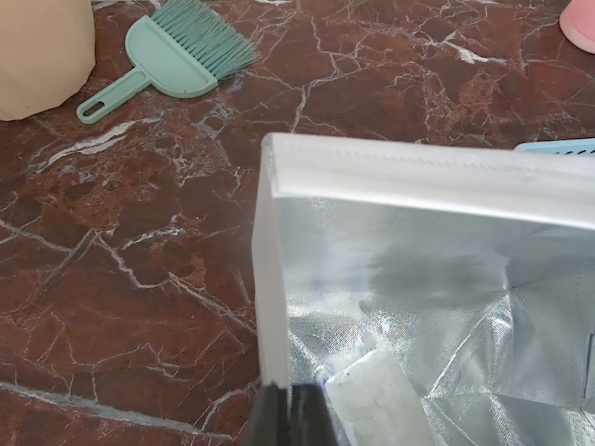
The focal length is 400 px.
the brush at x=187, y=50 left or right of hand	left
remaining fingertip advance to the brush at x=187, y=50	41 cm
